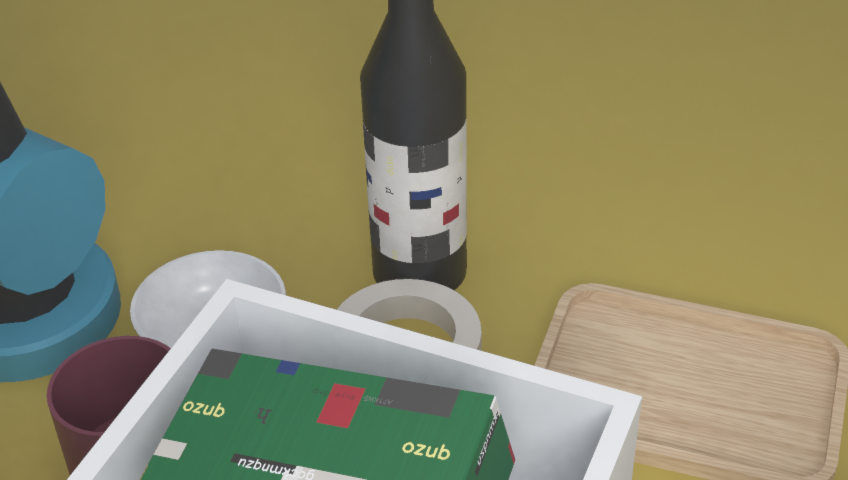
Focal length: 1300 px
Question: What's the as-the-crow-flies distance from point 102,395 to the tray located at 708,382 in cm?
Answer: The segment joining point 102,395 and the tray located at 708,382 has a length of 43.3 centimetres.

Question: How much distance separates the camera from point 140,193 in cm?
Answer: The estimated depth of point 140,193 from the camera is 113.4 centimetres.

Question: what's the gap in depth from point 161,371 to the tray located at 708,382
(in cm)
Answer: The camera's distance to the tray located at 708,382 is greater than its distance to point 161,371 by 21.0 centimetres.

